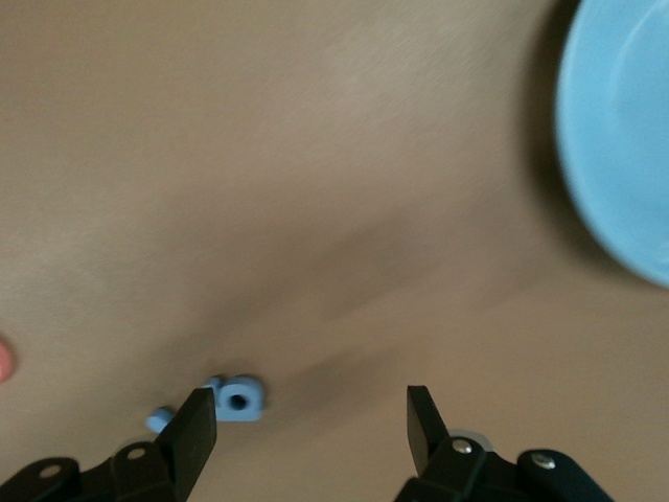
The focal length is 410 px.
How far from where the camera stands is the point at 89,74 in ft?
0.627

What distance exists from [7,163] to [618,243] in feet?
0.993

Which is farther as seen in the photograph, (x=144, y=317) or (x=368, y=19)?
(x=144, y=317)

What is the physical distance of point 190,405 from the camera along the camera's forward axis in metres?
0.134

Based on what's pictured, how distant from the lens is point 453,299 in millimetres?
224

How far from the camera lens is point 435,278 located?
221mm

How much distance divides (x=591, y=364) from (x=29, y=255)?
318 mm

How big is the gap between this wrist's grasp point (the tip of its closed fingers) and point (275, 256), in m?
0.080

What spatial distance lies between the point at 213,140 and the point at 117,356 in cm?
13.0

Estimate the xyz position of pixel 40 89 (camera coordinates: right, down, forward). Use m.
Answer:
(-0.142, -0.078, 0.192)

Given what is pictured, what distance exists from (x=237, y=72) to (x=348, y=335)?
0.482 ft

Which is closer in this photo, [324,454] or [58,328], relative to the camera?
[58,328]

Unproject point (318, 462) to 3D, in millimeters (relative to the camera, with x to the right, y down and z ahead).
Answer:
(-11, 128, 244)

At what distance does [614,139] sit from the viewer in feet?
0.665

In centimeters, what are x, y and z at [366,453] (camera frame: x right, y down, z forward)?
(1.8, 12.2, 24.4)

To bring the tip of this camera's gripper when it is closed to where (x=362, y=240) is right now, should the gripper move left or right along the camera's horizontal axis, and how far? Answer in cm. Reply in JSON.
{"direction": "right", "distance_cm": 2.4}

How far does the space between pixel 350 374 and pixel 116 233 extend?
14.8 cm

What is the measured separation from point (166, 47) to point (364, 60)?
94 millimetres

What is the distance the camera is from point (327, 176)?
0.678 feet

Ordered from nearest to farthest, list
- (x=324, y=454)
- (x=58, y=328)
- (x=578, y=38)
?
(x=578, y=38), (x=58, y=328), (x=324, y=454)

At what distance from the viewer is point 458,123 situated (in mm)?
203

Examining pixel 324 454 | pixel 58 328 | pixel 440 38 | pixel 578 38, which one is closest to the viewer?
pixel 578 38

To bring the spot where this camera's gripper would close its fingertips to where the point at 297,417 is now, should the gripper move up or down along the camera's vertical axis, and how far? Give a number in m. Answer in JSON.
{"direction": "down", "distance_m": 0.037}

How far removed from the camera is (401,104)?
0.657ft

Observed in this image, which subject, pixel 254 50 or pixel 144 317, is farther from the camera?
pixel 144 317

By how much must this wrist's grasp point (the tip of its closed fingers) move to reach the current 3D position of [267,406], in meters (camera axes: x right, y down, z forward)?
(-0.030, 0.029, 0.070)

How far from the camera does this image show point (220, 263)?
0.702 ft
